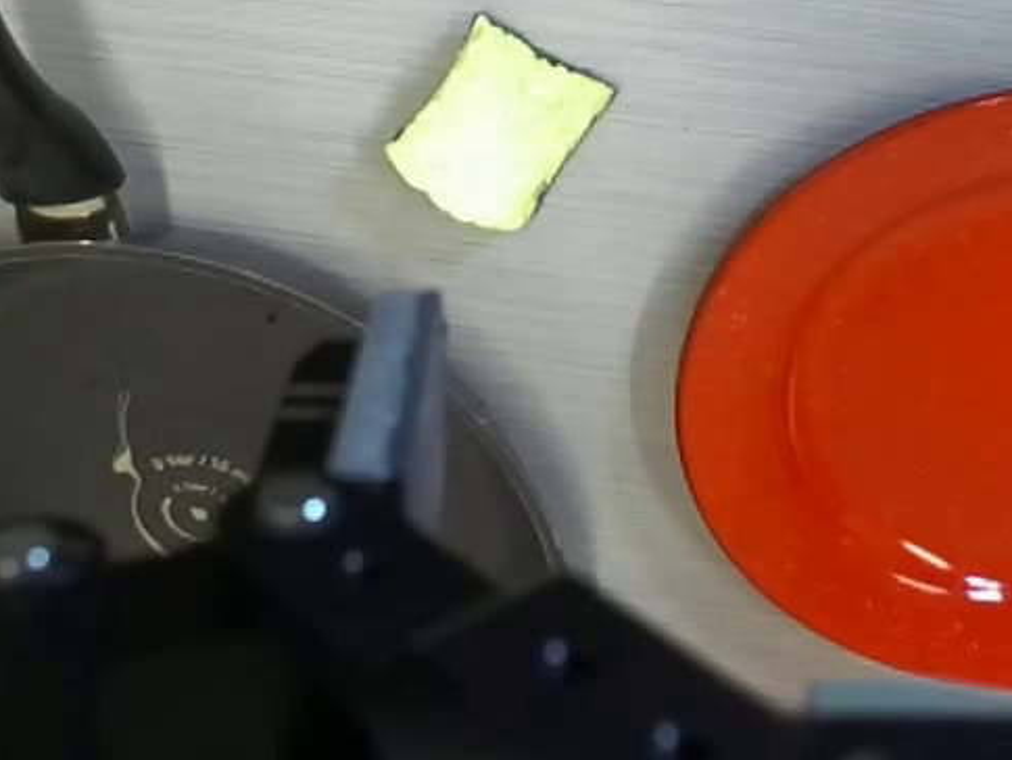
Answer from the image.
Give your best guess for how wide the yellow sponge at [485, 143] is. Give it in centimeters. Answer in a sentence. The breadth of the yellow sponge at [485, 143] is about 4.9 cm.
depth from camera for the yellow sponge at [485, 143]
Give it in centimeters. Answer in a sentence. The z-distance from the camera to the yellow sponge at [485, 143] is 51.5 cm.
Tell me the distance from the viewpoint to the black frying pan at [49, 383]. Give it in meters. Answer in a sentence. The estimated depth of the black frying pan at [49, 383] from the camera is 0.604 m.
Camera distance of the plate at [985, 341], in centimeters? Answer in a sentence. From where the picture was taken, the plate at [985, 341] is about 54.4 cm away.
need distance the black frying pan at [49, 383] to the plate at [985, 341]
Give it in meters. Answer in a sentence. The Euclidean distance from the black frying pan at [49, 383] to the plate at [985, 341] measures 0.359 m.
